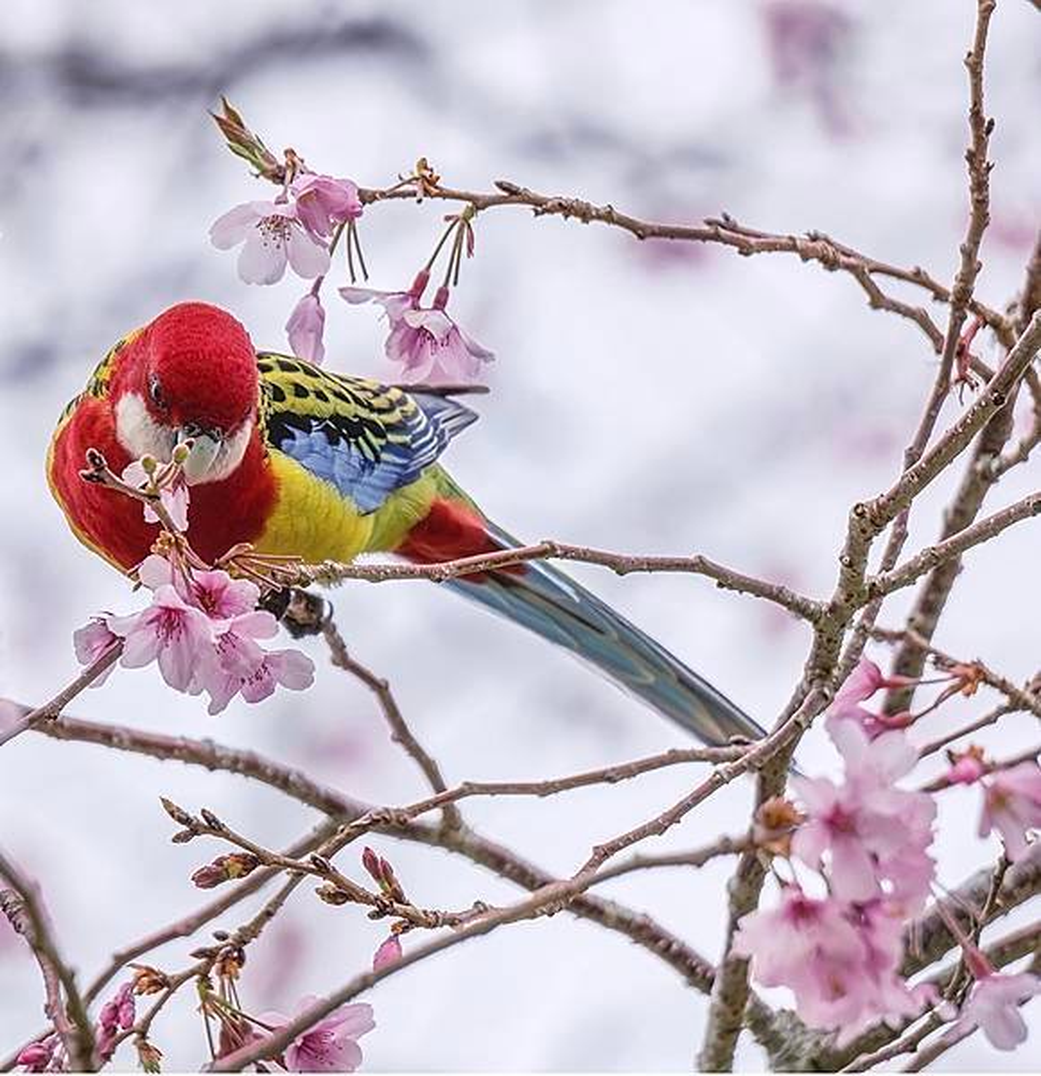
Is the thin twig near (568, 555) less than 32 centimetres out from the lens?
nope

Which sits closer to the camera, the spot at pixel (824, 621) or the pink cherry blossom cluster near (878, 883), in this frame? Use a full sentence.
Of the spot at pixel (824, 621) and the pink cherry blossom cluster near (878, 883), the shallower in depth is the pink cherry blossom cluster near (878, 883).

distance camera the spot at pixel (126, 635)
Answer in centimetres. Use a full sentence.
Looking through the camera, the spot at pixel (126, 635) is about 78.0 centimetres away.

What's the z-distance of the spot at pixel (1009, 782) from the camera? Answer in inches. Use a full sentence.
The estimated depth of the spot at pixel (1009, 782) from the camera is 28.0 inches.

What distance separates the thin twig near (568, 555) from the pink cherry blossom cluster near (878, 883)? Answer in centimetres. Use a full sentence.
In the real scene, the thin twig near (568, 555) and the pink cherry blossom cluster near (878, 883) are separated by 16.0 centimetres, point to point.

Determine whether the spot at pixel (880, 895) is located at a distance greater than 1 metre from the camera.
nope

